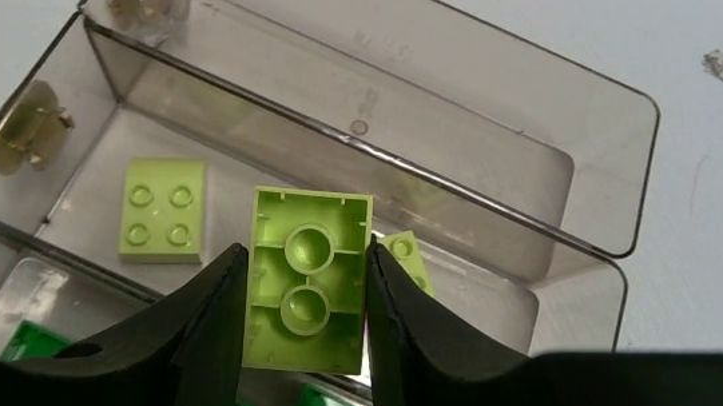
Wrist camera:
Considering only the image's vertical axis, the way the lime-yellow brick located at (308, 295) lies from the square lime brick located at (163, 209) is down.
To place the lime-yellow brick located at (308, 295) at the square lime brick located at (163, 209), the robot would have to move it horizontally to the left in the image.
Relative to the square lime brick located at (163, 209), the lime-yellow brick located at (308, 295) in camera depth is closer.
